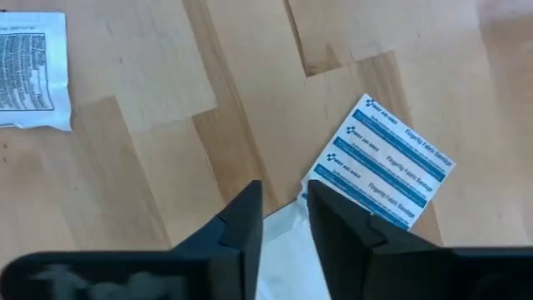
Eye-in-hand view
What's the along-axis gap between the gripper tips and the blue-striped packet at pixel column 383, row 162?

0.026 m ahead.

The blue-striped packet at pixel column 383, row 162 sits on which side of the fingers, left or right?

Right, that's it.

